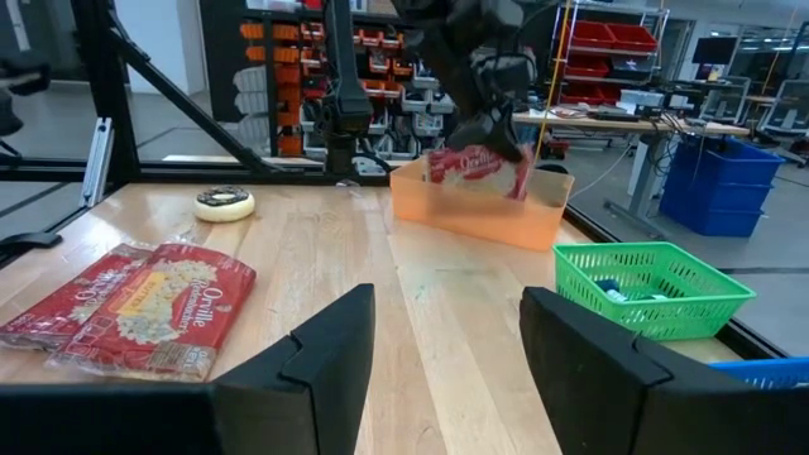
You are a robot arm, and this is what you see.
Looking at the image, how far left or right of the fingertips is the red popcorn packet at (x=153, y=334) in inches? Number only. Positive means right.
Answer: -9
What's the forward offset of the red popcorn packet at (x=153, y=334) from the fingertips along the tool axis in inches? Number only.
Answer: 7
